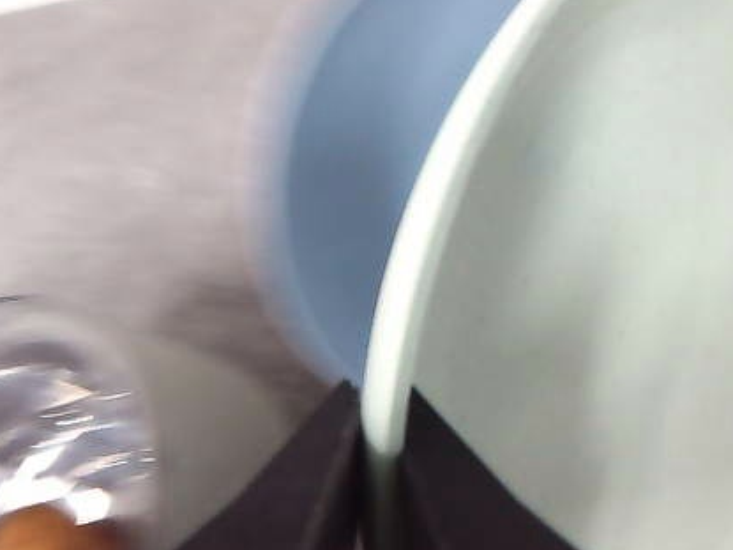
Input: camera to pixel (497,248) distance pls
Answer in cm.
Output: 13.8 centimetres.
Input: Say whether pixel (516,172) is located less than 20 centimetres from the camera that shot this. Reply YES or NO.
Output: YES.
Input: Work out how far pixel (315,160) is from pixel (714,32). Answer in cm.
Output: 15.3 centimetres.
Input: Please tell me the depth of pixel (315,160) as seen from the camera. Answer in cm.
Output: 27.9 centimetres.
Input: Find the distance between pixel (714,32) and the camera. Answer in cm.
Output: 15.3 centimetres.
